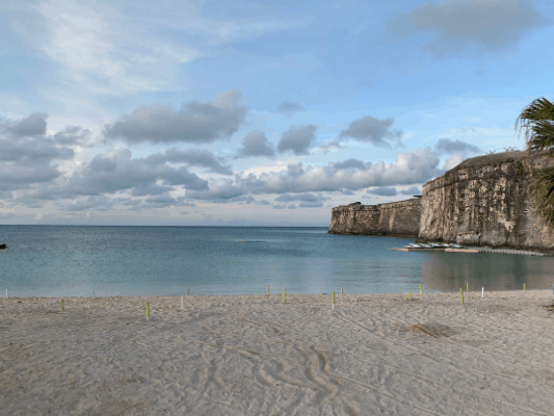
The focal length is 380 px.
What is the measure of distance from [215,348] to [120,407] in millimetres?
3319

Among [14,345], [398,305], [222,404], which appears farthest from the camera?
[398,305]

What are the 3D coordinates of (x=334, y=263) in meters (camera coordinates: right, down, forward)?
(6.78, 6.58, 45.02)

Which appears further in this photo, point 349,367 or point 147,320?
point 147,320

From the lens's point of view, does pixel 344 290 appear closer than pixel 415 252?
Yes

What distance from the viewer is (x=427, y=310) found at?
14.5 meters

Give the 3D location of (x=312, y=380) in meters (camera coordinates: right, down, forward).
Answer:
(0.69, 3.33, 7.39)

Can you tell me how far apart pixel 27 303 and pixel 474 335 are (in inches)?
705

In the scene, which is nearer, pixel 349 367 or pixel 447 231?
pixel 349 367

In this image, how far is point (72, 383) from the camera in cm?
706

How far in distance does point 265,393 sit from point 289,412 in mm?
795

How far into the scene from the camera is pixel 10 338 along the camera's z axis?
984cm

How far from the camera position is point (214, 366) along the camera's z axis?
8.08 meters

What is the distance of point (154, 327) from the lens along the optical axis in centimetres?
1151

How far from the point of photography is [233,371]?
25.6 ft

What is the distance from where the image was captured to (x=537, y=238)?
56759 mm

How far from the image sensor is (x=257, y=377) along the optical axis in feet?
24.7

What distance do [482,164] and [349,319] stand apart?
63.1 meters

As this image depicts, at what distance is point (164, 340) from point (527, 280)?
29.6 metres

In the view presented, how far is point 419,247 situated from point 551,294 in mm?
49173

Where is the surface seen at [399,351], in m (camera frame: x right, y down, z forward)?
(2.97, 3.46, 9.17)

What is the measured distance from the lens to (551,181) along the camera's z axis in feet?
39.8

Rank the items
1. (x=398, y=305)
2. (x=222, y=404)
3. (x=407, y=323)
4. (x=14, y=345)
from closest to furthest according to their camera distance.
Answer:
(x=222, y=404) → (x=14, y=345) → (x=407, y=323) → (x=398, y=305)
